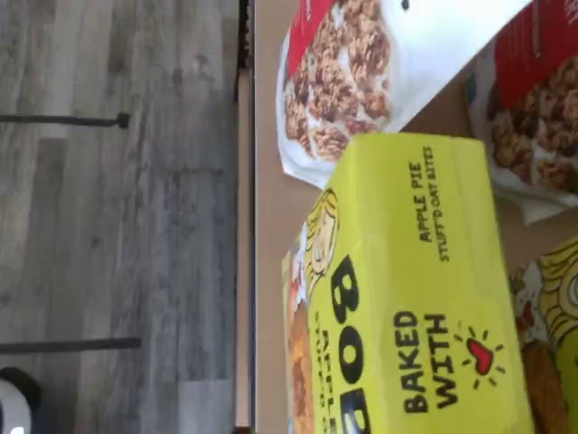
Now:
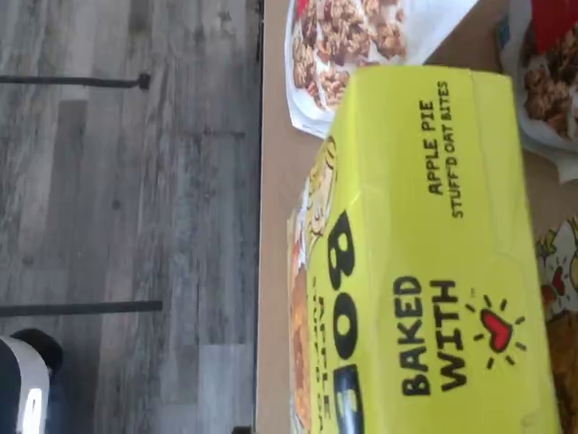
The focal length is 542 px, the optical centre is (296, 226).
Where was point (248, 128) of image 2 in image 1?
[227, 167]
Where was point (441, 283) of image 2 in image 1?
[433, 317]
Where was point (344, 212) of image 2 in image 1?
[347, 256]
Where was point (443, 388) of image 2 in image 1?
[438, 406]
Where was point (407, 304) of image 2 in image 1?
[406, 335]
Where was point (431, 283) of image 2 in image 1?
[425, 317]
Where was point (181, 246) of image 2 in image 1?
[161, 282]
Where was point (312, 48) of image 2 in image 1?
[305, 105]
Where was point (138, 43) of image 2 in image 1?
[117, 84]
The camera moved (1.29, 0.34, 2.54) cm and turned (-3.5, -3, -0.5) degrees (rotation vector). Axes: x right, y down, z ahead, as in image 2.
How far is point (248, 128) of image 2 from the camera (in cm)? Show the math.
In image 1: (227, 167)
Lens distortion: small
With the camera's turn undone = (227, 167) rotated by (3.5, 3, 0.5) degrees = (256, 133)
Shift in x = 256 − 248 = 8 px, too small to triangulate
Depth ≈ 111.5 cm
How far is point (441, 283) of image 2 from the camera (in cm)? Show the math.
In image 1: (433, 317)
Lens distortion: small
With the camera's turn undone = (433, 317) rotated by (3.5, 3, 0.5) degrees = (462, 286)
Shift in x = 462 − 441 = 21 px
Pixels from centre = 462 − 296 = 166 px
Depth = (focal length × move right − pixels from centre × move ahead) ÷ shift = (542 × 1.29 − 166 × 2.54) ÷ 21 = (699.18 − 421.64) ÷ 21 = 277.54 ÷ 21 = 13.2 cm
